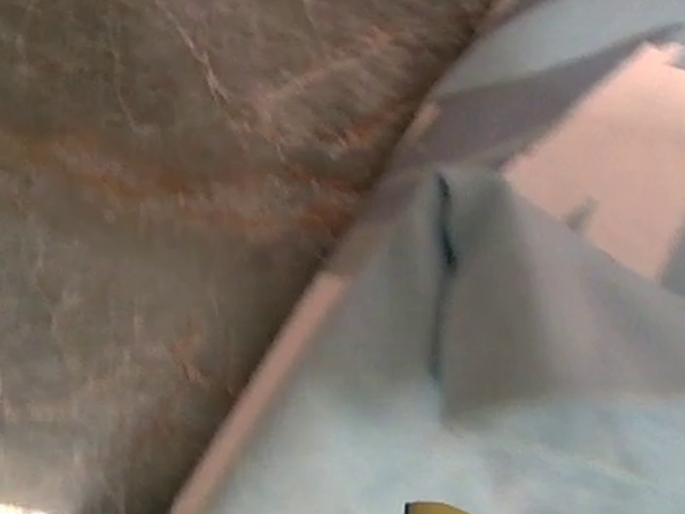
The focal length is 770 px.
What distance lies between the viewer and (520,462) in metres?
0.135

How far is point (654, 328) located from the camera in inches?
4.42

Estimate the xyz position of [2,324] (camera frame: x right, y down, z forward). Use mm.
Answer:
(-46, 9, 107)

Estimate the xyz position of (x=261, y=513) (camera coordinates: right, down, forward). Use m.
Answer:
(-0.012, 0.040, 0.121)

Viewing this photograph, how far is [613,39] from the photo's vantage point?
123 mm

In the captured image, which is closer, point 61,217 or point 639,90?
point 61,217

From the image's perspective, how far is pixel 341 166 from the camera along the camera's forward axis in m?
0.118

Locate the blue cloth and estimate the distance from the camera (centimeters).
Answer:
[600, 439], 13.4 centimeters

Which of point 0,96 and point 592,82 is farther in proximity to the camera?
point 592,82

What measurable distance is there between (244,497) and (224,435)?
0.43 inches

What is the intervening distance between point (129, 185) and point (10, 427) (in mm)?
39

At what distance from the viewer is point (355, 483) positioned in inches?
4.88

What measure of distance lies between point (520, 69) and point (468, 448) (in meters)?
0.063

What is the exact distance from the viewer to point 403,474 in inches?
4.97

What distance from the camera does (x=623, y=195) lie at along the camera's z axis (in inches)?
5.26

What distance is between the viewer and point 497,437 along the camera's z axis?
13.0 centimetres

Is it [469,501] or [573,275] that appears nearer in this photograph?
[573,275]
